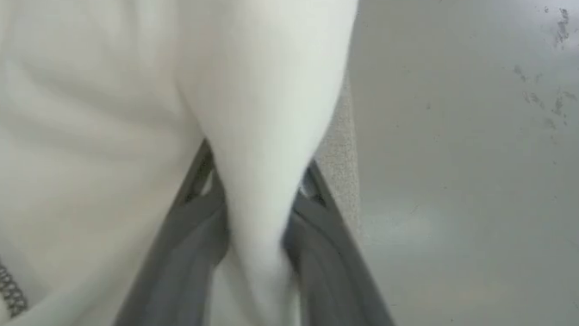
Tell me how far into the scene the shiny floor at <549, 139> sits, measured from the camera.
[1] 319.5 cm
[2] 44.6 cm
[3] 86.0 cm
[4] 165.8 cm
3

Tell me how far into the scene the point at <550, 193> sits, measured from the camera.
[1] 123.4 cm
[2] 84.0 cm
2

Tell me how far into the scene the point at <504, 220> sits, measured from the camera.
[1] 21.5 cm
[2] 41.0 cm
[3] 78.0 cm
3

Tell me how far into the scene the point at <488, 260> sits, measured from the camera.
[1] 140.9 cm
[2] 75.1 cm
2

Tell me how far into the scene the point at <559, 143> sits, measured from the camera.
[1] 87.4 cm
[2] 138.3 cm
1

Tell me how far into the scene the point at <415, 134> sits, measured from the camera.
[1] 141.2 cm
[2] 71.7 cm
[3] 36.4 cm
2

